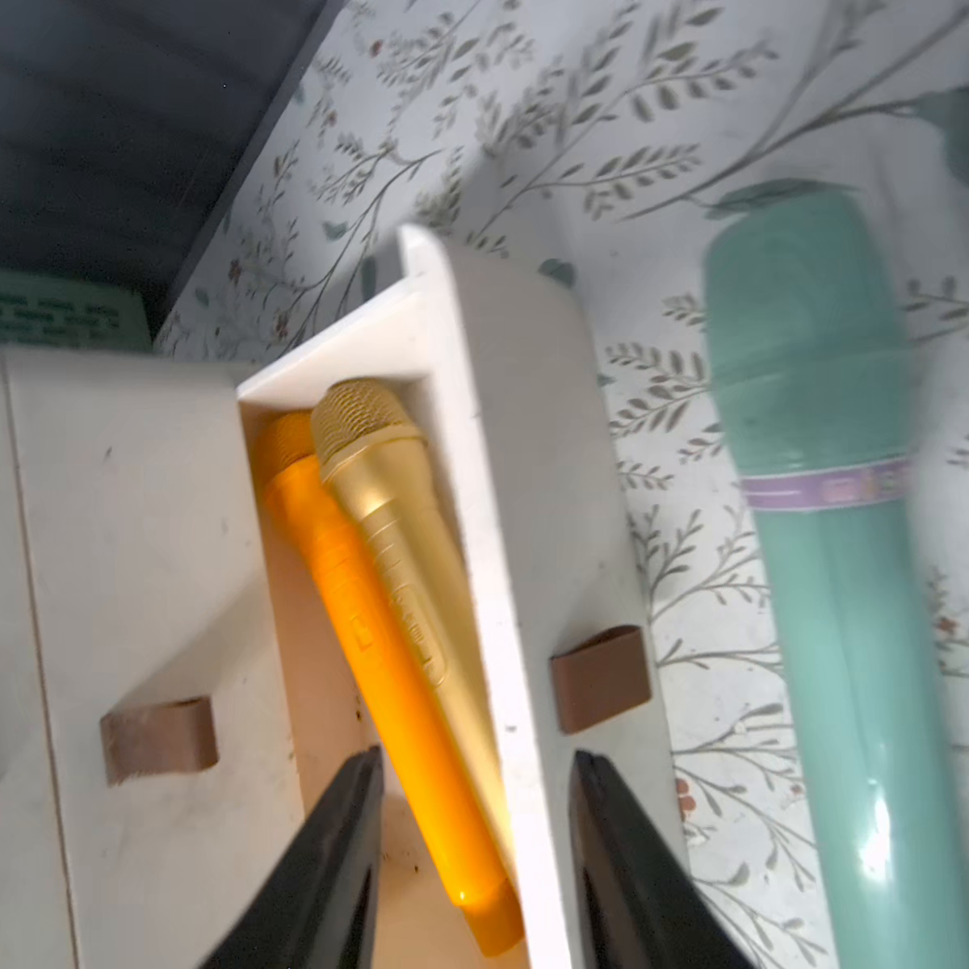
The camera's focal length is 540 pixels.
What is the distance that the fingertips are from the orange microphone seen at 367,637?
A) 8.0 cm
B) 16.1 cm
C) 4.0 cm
B) 16.1 cm

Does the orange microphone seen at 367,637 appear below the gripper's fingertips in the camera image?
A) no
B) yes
A) no

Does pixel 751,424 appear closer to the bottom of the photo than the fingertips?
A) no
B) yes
A) no

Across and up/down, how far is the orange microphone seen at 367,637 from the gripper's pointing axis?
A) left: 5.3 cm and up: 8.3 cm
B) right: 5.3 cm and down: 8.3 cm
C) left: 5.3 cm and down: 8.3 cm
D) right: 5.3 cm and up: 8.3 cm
C) left: 5.3 cm and down: 8.3 cm

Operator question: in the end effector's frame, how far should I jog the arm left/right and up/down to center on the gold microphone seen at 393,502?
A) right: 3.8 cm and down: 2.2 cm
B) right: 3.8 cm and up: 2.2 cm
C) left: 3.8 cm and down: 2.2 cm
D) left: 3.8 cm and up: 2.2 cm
C) left: 3.8 cm and down: 2.2 cm

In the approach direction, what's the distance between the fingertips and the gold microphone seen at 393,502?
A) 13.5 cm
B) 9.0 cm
A) 13.5 cm

